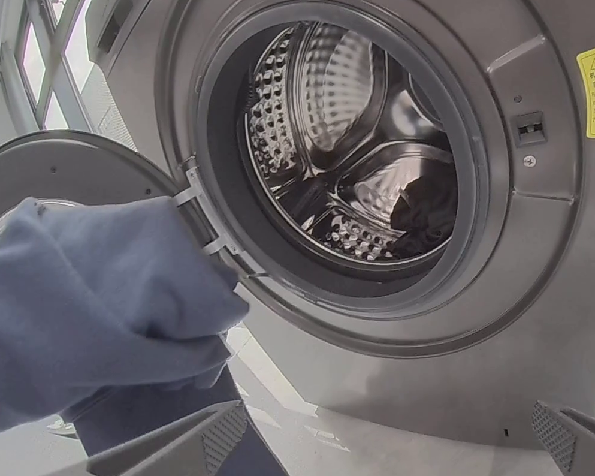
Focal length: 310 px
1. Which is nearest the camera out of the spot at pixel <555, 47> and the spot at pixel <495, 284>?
spot at pixel <555, 47>
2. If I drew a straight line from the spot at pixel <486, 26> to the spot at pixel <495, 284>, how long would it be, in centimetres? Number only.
19.8
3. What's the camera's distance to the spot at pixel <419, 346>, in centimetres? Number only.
31.7
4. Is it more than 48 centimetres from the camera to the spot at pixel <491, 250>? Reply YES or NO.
NO
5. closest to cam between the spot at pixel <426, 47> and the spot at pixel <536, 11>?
spot at pixel <536, 11>
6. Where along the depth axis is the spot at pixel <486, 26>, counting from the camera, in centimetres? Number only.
14.0
